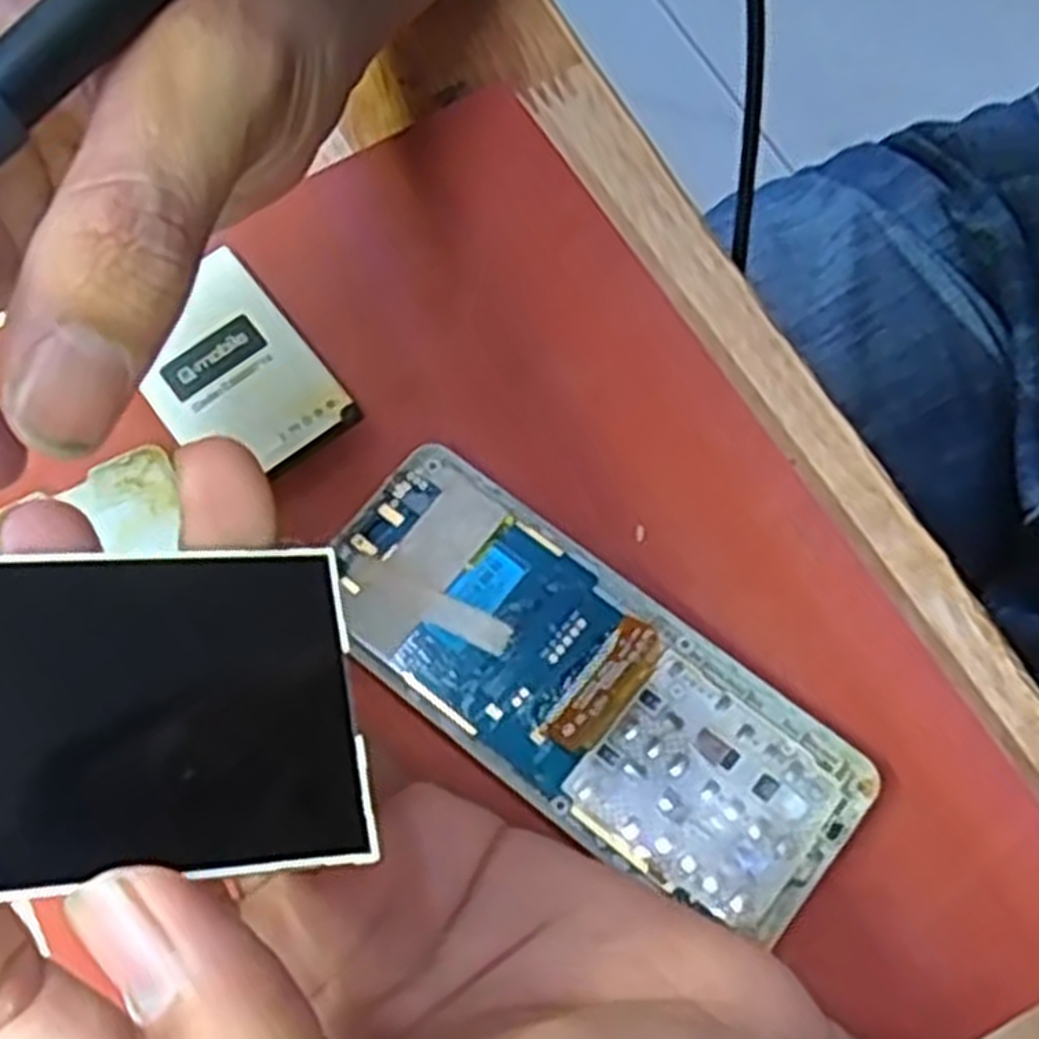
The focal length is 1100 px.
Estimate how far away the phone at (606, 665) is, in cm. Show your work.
Opposite edges: (350, 523), (827, 872)
Real span across the line of sight ≈ 12.6 cm
Span in the image = √((827 − 350)² + (872 − 523)²) = 591 px
Distance = focal length × real span ÷ span in the image = 1100 × 12.6 ÷ 591 = 23.5 cm
